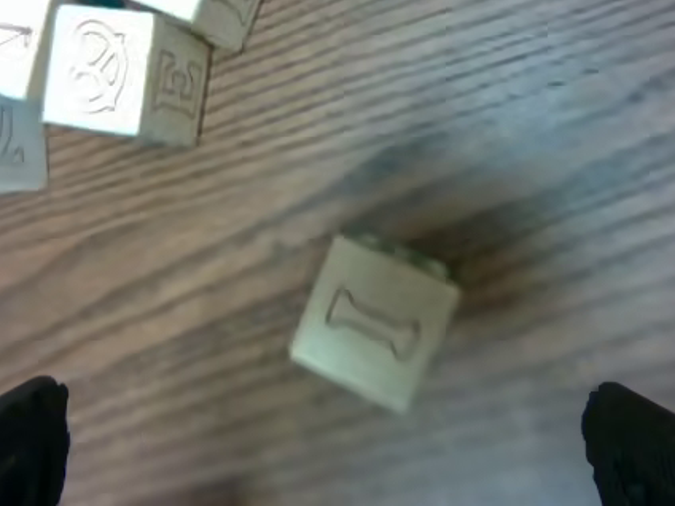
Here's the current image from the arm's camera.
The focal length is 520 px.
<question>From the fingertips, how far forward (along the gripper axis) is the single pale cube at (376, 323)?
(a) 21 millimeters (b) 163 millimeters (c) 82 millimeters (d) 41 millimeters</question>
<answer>a</answer>
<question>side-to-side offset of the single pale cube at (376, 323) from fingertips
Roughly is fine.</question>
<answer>Right: 8 millimeters.</answer>
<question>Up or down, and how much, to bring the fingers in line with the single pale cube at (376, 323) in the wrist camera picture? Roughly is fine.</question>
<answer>Up: 3 millimeters.</answer>
